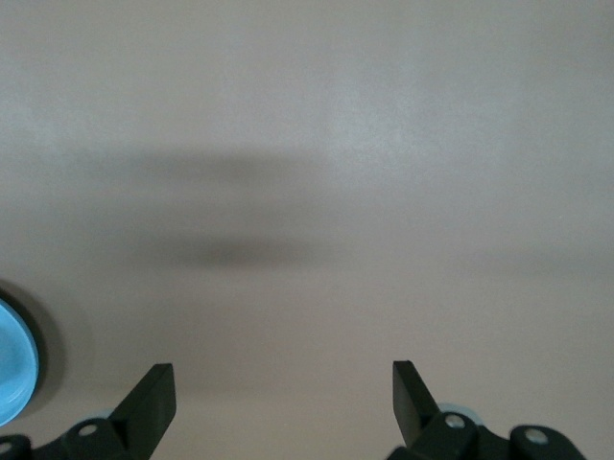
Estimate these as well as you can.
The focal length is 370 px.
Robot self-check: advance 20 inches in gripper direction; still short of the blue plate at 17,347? no
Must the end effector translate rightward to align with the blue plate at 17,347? no
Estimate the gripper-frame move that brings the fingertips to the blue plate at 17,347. left by 13.3 inches, down by 4.4 inches, forward by 10.6 inches
